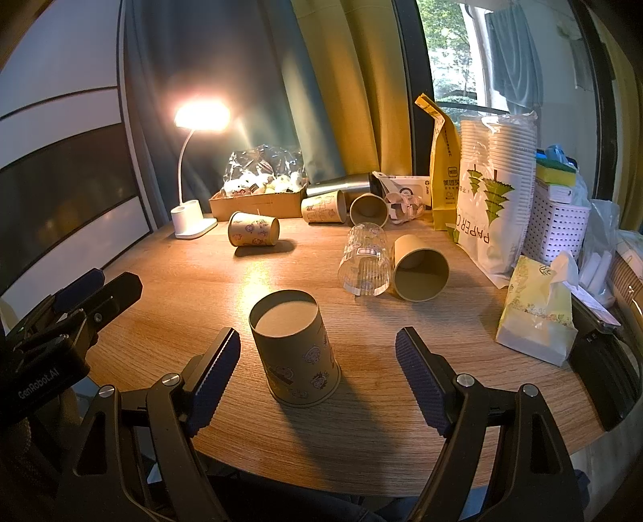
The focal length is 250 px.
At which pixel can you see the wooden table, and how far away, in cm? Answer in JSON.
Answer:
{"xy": [201, 289], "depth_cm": 36.4}

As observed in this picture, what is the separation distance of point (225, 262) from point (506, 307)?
1.421 feet

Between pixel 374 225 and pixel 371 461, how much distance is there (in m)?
0.295

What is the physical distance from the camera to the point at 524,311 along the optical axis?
172mm

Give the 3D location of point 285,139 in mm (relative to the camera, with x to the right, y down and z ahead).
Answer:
(-89, -344, 614)

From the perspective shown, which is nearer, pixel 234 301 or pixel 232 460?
pixel 232 460

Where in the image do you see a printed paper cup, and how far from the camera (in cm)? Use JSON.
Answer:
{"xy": [295, 349], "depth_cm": 16.2}

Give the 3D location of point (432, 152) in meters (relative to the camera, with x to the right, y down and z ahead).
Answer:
(0.211, -0.205, 0.386)

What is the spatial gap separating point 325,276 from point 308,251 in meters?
0.088

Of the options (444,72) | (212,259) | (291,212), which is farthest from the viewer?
(444,72)

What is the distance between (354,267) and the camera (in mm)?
293

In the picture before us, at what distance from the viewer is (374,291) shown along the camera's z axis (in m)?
0.308

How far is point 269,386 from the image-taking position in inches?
8.28

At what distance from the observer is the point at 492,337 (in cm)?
21.1

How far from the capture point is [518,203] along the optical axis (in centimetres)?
23.0

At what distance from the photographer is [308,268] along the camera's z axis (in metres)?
0.386

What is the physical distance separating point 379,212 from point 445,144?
191mm

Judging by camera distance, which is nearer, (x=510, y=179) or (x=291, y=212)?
(x=510, y=179)

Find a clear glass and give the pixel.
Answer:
(366, 261)

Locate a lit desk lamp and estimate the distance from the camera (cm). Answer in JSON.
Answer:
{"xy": [193, 217], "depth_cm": 57.8}

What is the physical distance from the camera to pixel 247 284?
0.366 meters
